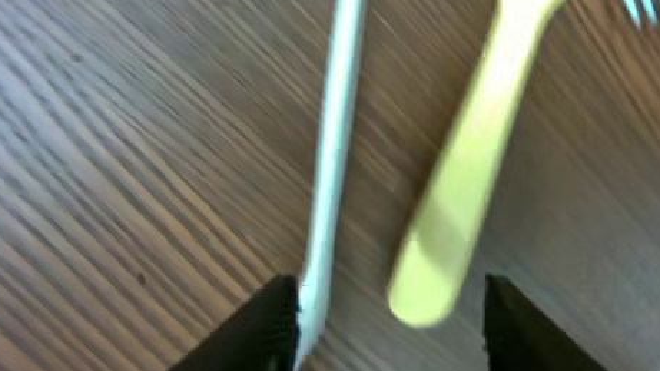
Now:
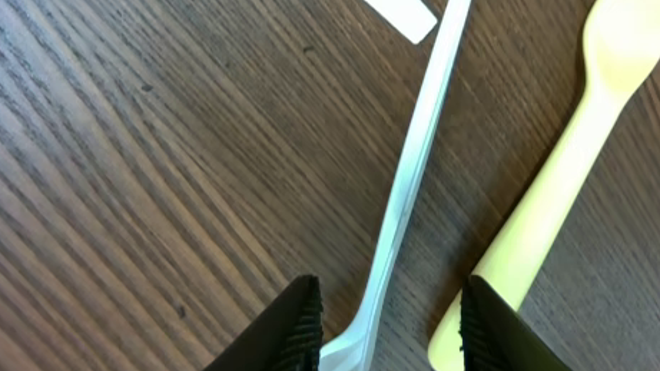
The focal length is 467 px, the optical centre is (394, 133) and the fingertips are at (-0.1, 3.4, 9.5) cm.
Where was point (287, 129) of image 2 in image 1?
[213, 84]
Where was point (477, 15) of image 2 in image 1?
out of view
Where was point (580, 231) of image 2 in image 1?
[529, 164]
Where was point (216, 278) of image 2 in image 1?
[169, 242]
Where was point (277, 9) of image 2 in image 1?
out of view
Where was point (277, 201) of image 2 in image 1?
[216, 158]
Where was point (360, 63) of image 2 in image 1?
[272, 10]
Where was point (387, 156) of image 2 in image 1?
[313, 100]
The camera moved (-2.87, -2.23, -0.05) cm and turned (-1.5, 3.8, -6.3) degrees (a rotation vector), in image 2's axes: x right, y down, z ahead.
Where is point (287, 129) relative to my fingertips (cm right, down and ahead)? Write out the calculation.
In image 1: (213, 84)
Lens distortion: small
Corrected for the turn = (213, 84) rotated by (1.5, -3.8, 6.3) degrees = (183, 48)
Disparity in x = 183 − 287 = -104 px
Pixels from centre = 183 − 394 = -211 px
Depth = (focal length × move right − pixels from centre × move ahead) / disparity = (467 × (-2.87) − (-211) × (-0.05)) / (-104) = (-1340.29 − 10.55) / (-104) = -1350.84 / (-104) = 13.0 cm
Right of the camera = (x − centre x) × depth / focal length = (287 − 394) × 13.0 / 467 = -3.0 cm
Down from the camera = (y − centre y) × depth / focal length = (129 − 133) × 13.0 / 467 = -0.1 cm
From the fingertips = (right, down, depth) − fingertips = (-3.0, -0.1, 13.0) − (-0.1, 3.4, 9.5) = (-2.9, -3.5, 3.5) cm
If I closed now, would that point be between the fingertips? no
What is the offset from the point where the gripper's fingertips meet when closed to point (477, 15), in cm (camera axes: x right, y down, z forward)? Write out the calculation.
In image 1: out of view, so can't triangulate
Depth ≈ 12.7 cm
Right of the camera = (x − centre x) × depth / focal length = (477 − 394) × 12.7 / 467 = 2.3 cm
Down from the camera = (y − centre y) × depth / focal length = (15 − 133) × 12.7 / 467 = -3.2 cm
From the fingertips = (right, down, depth) − fingertips = (2.3, -3.2, 12.7) − (-0.1, 3.4, 9.5) = (2.4, -6.6, 3.2) cm
If I closed now, would that point be between the fingertips? no
